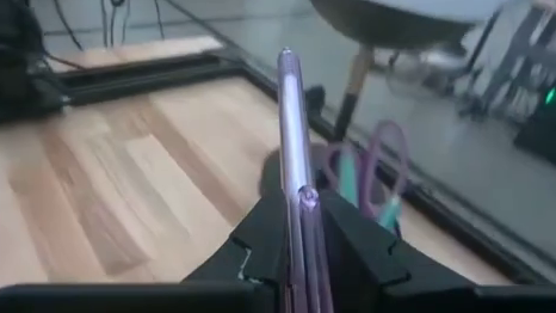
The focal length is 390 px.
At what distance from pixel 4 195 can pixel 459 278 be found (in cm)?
45.5

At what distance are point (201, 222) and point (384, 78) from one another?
282.9 centimetres

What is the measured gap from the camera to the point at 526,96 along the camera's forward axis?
261.2 centimetres

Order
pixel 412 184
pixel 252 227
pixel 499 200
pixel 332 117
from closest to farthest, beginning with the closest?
pixel 252 227 < pixel 412 184 < pixel 332 117 < pixel 499 200

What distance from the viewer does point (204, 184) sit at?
467mm

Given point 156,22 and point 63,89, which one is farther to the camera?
point 156,22

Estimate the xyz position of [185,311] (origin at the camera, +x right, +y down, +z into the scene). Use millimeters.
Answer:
(-9, 14, 36)

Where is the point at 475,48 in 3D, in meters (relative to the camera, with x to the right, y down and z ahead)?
(1.479, -0.811, 2.898)

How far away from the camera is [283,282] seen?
0.068 m

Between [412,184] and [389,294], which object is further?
[412,184]

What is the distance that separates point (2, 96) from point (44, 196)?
0.172 m

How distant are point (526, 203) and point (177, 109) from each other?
206.2cm

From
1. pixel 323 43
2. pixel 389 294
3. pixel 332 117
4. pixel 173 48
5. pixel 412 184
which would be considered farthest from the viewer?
pixel 323 43

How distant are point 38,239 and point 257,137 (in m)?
0.305

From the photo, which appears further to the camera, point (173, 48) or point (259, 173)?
point (173, 48)

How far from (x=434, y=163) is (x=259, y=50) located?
162.6cm

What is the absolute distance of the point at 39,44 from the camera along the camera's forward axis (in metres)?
0.476

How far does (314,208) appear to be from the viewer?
0.317 feet

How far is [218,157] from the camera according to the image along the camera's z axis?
51.4cm

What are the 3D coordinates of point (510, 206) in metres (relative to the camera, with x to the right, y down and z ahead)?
(1.171, 0.249, 1.992)

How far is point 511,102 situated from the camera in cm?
271.1

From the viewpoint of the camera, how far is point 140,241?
382 mm

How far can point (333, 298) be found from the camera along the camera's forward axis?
8.4 cm
